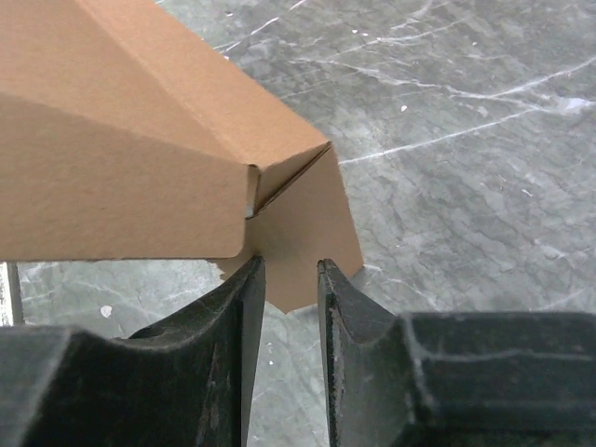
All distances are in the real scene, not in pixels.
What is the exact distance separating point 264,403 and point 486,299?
147 mm

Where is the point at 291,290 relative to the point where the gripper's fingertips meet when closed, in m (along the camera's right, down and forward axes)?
(-0.004, 0.020, 0.044)

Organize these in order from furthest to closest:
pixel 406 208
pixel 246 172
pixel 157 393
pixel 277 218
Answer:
pixel 406 208 → pixel 277 218 → pixel 246 172 → pixel 157 393

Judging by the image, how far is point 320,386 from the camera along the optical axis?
220 millimetres

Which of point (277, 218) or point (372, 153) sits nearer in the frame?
point (277, 218)

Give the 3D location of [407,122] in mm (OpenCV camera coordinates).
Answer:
(75, -72, 268)

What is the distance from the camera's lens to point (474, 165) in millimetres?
243

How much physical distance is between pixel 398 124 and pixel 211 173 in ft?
0.645

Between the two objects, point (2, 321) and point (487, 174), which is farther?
point (2, 321)

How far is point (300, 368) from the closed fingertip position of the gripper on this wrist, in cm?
10.7

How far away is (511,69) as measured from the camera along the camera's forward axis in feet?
0.856

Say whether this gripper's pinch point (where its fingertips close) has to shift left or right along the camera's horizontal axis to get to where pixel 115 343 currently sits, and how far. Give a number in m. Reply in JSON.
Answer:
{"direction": "left", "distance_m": 0.019}

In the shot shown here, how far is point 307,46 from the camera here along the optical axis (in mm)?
321

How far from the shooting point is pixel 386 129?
270 mm

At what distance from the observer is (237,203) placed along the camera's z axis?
11.3 centimetres

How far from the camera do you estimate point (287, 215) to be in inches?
5.82

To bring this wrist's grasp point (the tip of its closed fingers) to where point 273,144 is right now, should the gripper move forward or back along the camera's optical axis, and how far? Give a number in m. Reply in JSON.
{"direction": "back", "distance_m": 0.023}

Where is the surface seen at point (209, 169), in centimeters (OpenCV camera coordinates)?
(-2.8, -1.5, 10.7)

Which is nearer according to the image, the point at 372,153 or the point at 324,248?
the point at 324,248

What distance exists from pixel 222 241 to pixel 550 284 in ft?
0.634

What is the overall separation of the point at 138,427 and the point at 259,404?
0.198m

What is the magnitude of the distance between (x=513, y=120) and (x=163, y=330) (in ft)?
0.842

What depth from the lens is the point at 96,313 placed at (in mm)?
281

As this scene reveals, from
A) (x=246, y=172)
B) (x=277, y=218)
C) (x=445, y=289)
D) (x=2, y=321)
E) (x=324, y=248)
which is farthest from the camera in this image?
(x=2, y=321)

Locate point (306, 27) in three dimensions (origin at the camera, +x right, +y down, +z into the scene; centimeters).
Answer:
(0.2, -17.5, 32.9)

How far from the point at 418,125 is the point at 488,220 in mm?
85

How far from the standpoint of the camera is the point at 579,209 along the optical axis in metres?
0.216
